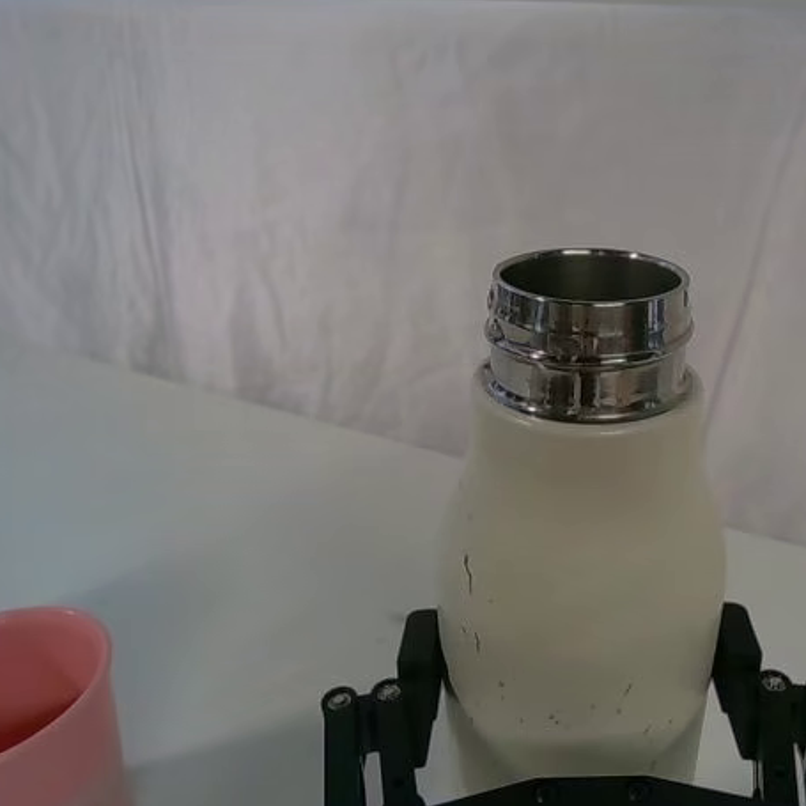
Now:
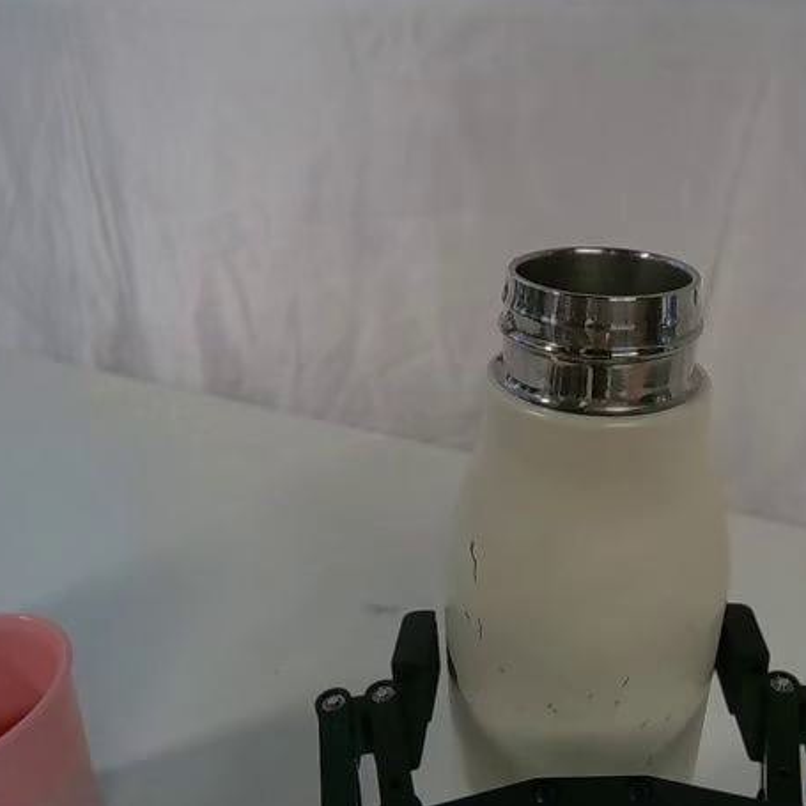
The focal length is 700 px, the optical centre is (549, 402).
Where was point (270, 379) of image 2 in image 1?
[299, 385]
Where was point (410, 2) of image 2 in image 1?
[452, 22]
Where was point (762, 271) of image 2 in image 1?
[792, 296]
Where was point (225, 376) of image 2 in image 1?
[256, 380]
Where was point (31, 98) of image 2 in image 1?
[82, 106]
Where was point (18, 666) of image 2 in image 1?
[58, 661]
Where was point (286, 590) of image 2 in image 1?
[311, 596]
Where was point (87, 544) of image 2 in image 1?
[120, 542]
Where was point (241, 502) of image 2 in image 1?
[270, 506]
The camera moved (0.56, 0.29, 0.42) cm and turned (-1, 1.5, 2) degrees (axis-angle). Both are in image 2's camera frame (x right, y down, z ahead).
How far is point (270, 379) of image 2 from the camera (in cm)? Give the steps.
Same point in image 1: (299, 385)
Lens distortion: small
Without the rotation = (299, 385) rotated by (1, -1.5, -2) degrees = (277, 382)
Shift in x = 277 - 270 = 7 px, too small to triangulate
Depth ≈ 63.1 cm
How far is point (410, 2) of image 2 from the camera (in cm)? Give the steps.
Same point in image 1: (452, 22)
Lens distortion: small
Without the rotation = (452, 22) rotated by (1, -1.5, -2) degrees = (419, 8)
Shift in x = 419 - 410 = 9 px, too small to triangulate
Depth ≈ 46.2 cm
